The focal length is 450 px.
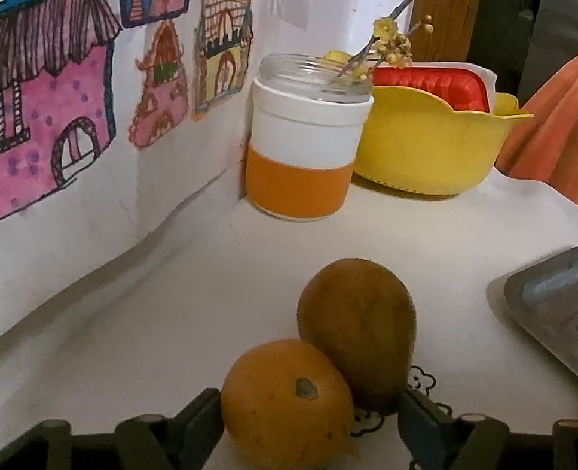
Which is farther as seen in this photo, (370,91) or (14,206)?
(370,91)

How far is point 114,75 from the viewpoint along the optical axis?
0.161 metres

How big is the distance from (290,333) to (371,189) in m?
0.213

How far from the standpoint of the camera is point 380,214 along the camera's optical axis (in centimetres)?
35.2

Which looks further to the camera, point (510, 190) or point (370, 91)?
point (510, 190)

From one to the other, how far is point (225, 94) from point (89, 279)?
138 mm

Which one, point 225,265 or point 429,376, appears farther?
point 225,265

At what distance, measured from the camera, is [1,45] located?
11.0 cm

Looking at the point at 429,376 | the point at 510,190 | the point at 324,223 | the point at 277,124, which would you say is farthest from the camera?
the point at 510,190

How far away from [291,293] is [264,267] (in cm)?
2.7

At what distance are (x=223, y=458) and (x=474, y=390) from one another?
0.416ft

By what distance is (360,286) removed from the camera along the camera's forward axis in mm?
172

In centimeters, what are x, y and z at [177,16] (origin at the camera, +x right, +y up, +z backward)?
(-5.3, 10.4, -18.7)

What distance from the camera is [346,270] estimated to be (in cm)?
18.2

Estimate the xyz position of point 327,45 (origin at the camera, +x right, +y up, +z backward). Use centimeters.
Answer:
(3.9, 20.4, -44.2)

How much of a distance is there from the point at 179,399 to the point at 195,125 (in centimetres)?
14.6

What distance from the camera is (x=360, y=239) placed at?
314 mm

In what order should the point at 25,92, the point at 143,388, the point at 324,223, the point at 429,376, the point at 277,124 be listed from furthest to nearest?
the point at 324,223 → the point at 277,124 → the point at 429,376 → the point at 143,388 → the point at 25,92

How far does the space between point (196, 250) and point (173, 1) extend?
147 mm

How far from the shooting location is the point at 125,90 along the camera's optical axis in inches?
6.69

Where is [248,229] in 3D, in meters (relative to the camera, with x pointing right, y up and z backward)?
(-0.028, 0.004, -0.300)

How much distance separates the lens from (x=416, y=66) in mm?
368

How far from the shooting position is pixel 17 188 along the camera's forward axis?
0.135m
